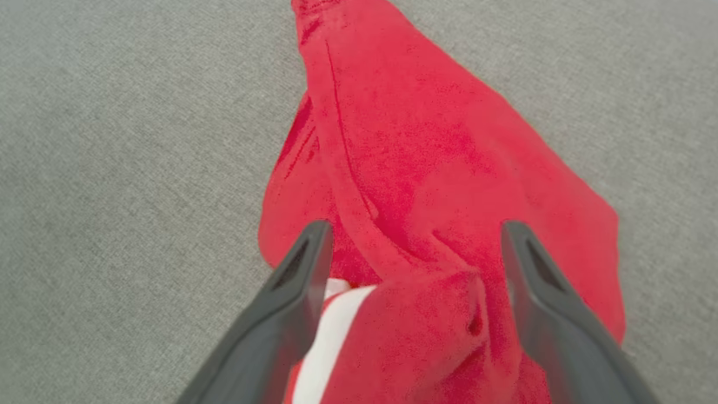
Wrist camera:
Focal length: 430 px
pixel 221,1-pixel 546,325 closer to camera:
pixel 546,325
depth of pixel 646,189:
20.1 cm
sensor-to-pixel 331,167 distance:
22.2 cm
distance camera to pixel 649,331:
17.2 cm
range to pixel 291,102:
25.8 cm
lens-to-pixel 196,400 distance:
6.6 cm
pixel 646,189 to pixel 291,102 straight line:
20.2 cm
